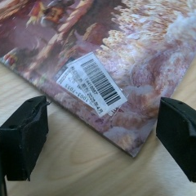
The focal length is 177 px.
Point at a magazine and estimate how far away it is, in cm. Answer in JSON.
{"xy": [84, 52], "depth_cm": 11.7}
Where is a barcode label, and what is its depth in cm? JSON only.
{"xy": [92, 83], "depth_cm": 10.9}
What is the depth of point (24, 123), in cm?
6.7
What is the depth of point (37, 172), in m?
0.10
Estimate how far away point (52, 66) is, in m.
0.12
